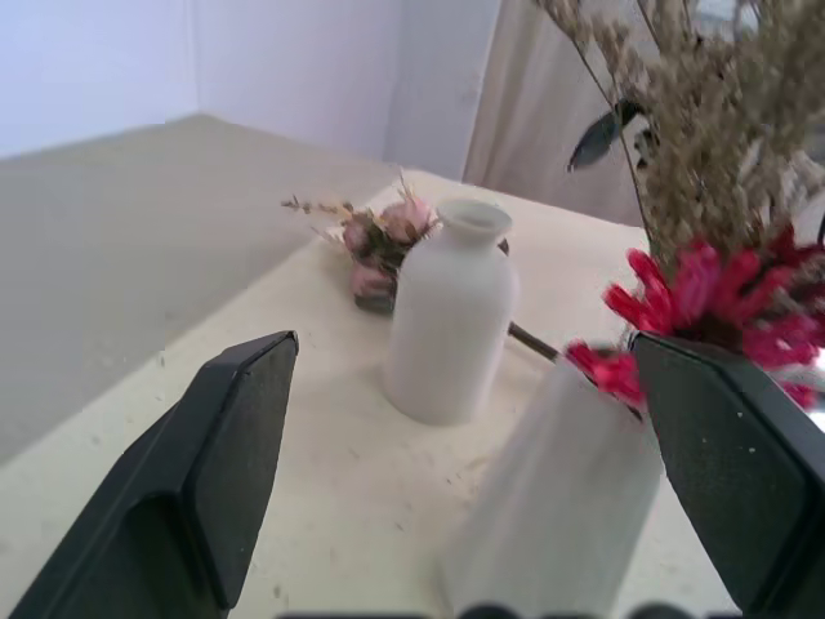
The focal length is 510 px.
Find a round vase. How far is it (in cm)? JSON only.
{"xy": [456, 277], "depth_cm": 28.9}
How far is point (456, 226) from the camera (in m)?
0.284
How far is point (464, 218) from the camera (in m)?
0.299
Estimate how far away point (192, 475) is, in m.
0.060
